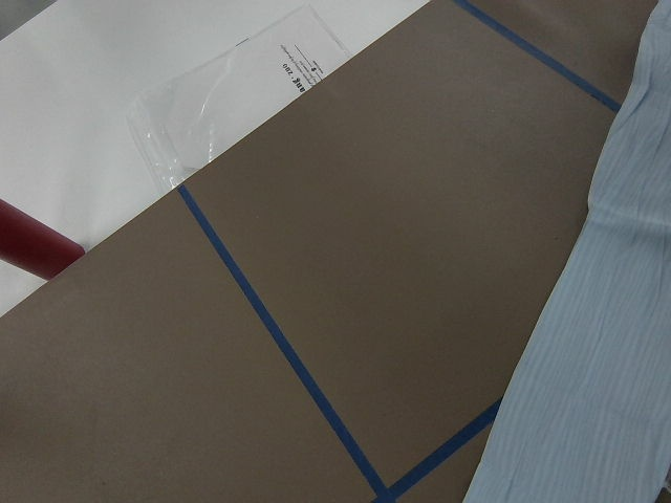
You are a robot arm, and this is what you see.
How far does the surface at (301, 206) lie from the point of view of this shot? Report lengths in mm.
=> Somewhere near 519 millimetres.
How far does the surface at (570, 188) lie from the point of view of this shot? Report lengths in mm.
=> Somewhere near 458 millimetres.
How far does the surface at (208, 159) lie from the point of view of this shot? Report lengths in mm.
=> Somewhere near 713 millimetres.
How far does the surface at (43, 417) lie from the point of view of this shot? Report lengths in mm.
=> Somewhere near 492 millimetres.
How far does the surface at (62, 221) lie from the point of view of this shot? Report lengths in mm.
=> Somewhere near 732 millimetres.
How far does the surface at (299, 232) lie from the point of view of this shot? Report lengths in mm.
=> Somewhere near 508 millimetres.
